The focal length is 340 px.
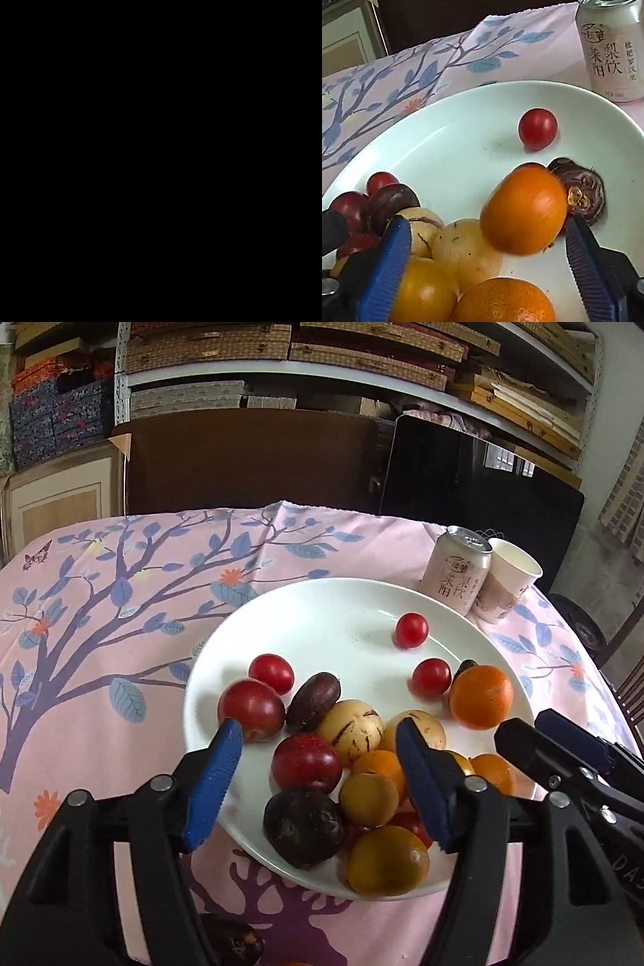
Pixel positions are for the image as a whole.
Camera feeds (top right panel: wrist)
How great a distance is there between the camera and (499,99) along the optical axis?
0.287 m

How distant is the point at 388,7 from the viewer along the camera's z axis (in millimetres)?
1054

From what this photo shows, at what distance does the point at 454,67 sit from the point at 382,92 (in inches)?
4.56

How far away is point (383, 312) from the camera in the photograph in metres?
0.087

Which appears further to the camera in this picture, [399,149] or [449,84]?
[449,84]

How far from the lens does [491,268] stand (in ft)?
0.577

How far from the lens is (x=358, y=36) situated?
3.562 ft

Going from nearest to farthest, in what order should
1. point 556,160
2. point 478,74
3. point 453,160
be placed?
point 556,160 → point 453,160 → point 478,74

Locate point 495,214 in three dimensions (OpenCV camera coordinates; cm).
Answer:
(0.6, 2.6, 16.5)

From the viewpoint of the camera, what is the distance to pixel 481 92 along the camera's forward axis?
29.4 centimetres

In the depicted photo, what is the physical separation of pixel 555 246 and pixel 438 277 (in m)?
0.080

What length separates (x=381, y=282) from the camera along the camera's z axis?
3.52 inches

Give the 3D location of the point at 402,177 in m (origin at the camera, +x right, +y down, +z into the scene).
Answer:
(-0.071, 0.015, 0.287)

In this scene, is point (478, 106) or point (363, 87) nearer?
point (478, 106)

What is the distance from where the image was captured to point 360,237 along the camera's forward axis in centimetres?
20.4

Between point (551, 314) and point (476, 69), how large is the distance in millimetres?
315

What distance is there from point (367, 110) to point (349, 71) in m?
0.204
